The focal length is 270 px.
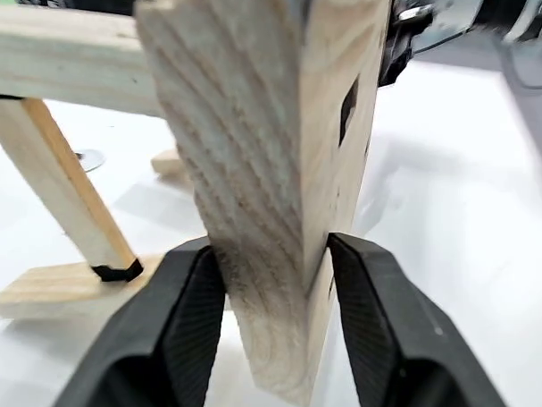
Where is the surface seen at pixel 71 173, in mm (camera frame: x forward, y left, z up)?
(124, 88, 13)

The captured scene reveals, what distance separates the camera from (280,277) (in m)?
0.076

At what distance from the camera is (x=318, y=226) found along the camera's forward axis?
0.080 meters

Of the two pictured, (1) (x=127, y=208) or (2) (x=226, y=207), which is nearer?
(2) (x=226, y=207)

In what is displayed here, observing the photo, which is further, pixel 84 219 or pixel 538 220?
pixel 538 220

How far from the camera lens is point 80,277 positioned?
0.581ft

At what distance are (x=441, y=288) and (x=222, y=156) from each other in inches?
9.25

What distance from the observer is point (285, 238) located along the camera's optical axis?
0.224 feet

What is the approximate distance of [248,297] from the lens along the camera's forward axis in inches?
3.38

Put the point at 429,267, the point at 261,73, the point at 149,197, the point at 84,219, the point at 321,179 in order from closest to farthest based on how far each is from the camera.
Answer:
1. the point at 261,73
2. the point at 321,179
3. the point at 84,219
4. the point at 429,267
5. the point at 149,197

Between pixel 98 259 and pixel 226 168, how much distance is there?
131mm

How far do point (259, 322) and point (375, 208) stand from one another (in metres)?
0.235

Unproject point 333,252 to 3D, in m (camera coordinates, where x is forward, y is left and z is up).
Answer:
(0.091, -0.021, -0.017)

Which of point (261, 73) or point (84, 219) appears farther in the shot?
point (84, 219)

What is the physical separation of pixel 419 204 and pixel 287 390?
252 mm

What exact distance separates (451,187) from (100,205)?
353 mm

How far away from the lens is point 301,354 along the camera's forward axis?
0.098 meters

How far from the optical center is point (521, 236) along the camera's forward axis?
0.263m

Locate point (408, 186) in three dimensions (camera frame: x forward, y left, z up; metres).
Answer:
(0.323, -0.165, 0.020)

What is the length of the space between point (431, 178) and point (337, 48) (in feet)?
1.050

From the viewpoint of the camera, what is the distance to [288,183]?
0.200 feet

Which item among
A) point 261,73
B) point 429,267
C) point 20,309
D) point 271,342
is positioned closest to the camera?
point 261,73

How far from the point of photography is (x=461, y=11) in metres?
0.282
